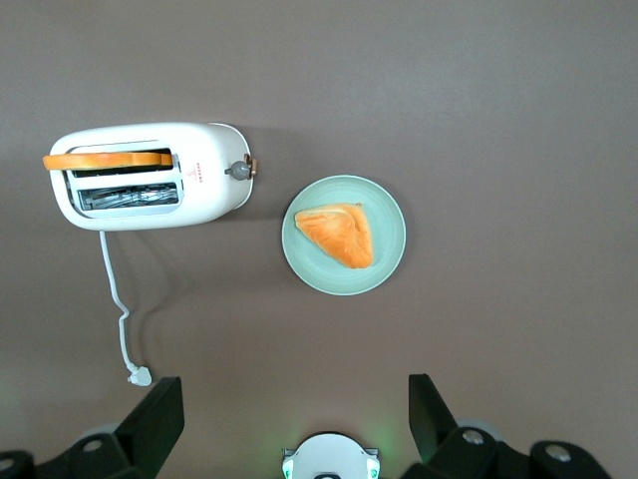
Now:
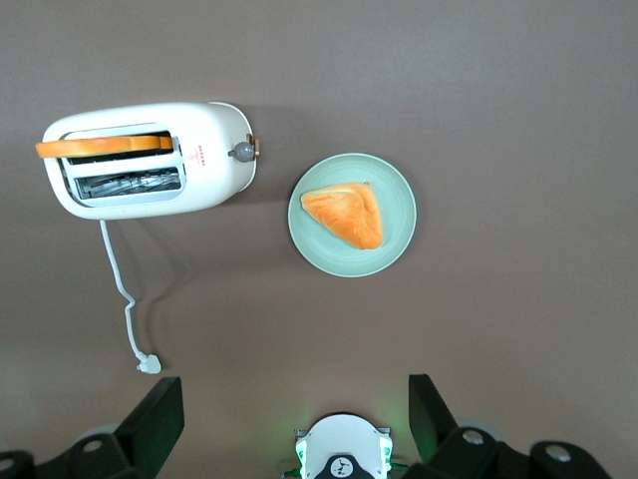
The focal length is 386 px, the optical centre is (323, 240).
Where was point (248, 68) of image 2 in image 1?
[249, 92]
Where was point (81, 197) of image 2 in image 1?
[83, 208]
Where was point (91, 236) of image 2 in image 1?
[90, 246]
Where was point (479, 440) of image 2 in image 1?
on the gripper
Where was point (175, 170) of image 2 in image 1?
[174, 185]
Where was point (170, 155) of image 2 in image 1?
[170, 171]
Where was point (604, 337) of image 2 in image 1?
[591, 363]
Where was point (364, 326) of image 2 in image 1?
[353, 345]
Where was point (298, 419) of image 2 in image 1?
[286, 438]
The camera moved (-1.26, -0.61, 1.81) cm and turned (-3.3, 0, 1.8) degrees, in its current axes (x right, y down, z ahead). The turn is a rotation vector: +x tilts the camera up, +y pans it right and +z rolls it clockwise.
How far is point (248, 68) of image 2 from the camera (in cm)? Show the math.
In image 1: (249, 92)
Lens distortion: small
Corrected for the turn = (249, 92) rotated by (3.3, 0, -1.8) degrees = (242, 68)
Parallax in x = 242 - 248 = -6 px, too small to triangulate
Depth by eye ~ 56.0 cm
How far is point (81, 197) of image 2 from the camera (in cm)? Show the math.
In image 1: (83, 208)
Lens distortion: small
Corrected for the turn = (83, 208) rotated by (3.3, 0, -1.8) degrees = (80, 193)
Parallax in y = 193 - 197 = -4 px, too small to triangulate
Depth by eye ~ 46.8 cm
